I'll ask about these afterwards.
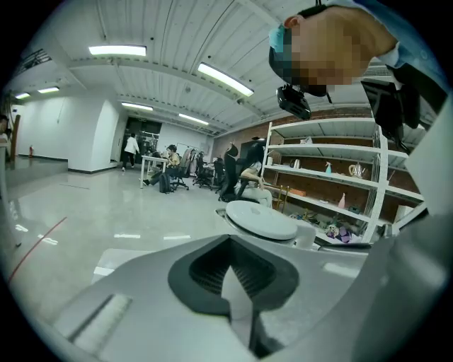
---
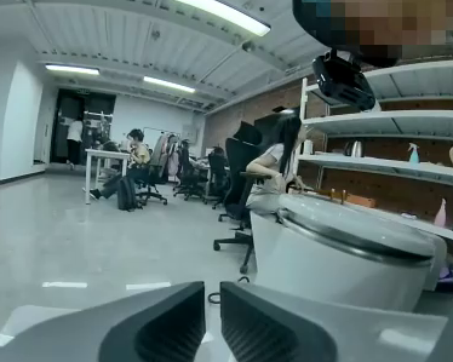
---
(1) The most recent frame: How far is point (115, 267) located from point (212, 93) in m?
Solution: The real-world distance between point (115, 267) and point (212, 93) is approximately 4.53 metres.
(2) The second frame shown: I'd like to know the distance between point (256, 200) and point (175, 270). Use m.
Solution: The distance separating point (256, 200) and point (175, 270) is roughly 0.76 metres.
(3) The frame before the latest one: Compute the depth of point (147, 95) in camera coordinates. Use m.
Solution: The range from the camera to point (147, 95) is 2.51 metres.
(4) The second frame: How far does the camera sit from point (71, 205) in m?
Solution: The range from the camera to point (71, 205) is 1.85 metres.
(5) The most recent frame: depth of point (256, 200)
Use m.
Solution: The z-distance from the camera to point (256, 200) is 1.35 metres.
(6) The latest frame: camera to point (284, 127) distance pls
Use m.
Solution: The distance between the lens and point (284, 127) is 1.28 metres.
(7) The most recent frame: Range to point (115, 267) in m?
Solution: The estimated depth of point (115, 267) from the camera is 0.97 metres.
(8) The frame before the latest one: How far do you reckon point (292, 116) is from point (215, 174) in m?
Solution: Measured point to point, point (292, 116) and point (215, 174) are 2.93 metres apart.
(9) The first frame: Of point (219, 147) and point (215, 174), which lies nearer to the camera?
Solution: In the comparison between point (219, 147) and point (215, 174), the closer to the camera is point (215, 174).
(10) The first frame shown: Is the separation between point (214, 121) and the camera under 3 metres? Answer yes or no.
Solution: no
